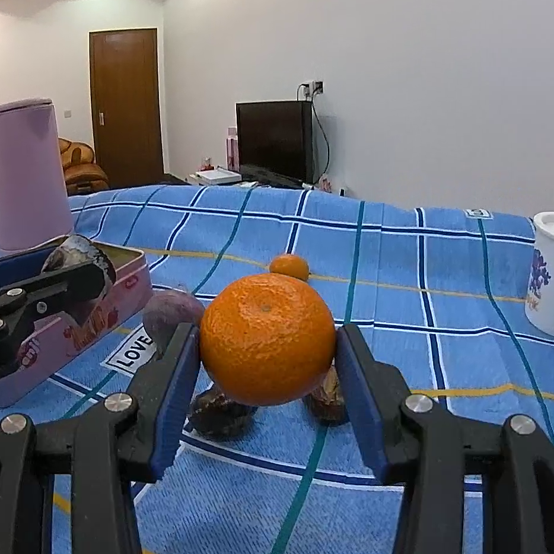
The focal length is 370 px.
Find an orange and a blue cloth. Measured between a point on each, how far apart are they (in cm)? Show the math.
Orange: at (268, 337), depth ≈ 10.5 cm
Blue cloth: at (282, 513), depth ≈ 14.0 cm
Difference in the image plane ≈ 10.5 cm
Depth difference = 14.0 − 10.5 = 3.5 cm
Distance = √(difference in the image plane² + depth difference²) = √(10.5² + 3.5²) = 11.1 cm
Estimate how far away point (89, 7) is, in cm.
346.2
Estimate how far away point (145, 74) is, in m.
4.099
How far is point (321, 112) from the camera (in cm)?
189.0
